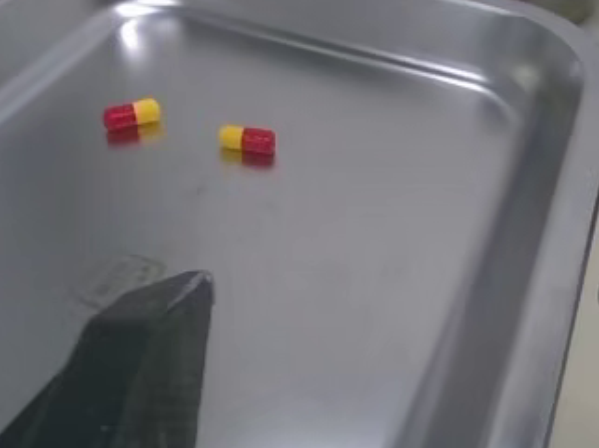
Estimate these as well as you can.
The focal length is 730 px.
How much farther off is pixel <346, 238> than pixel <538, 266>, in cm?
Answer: The range offset of pixel <346, 238> beyond pixel <538, 266> is 3.9 cm.
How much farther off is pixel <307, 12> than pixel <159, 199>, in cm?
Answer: The range offset of pixel <307, 12> beyond pixel <159, 199> is 6.4 cm.
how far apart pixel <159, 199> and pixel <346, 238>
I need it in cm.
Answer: Going straight from pixel <159, 199> to pixel <346, 238> covers 5.8 cm.
